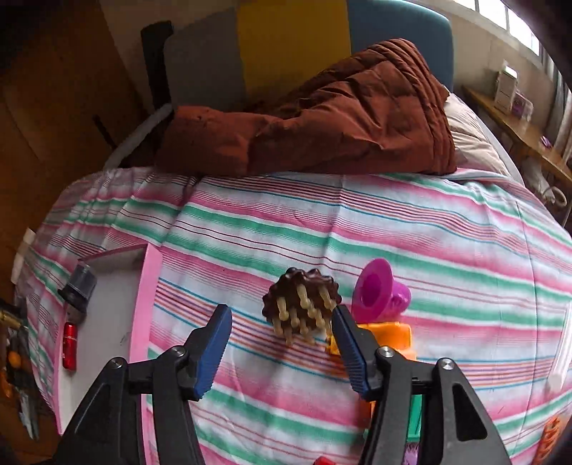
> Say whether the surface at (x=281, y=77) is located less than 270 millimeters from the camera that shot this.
no
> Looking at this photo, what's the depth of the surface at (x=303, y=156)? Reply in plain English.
I'd estimate 259 millimeters.
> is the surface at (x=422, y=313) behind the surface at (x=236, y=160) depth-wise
no
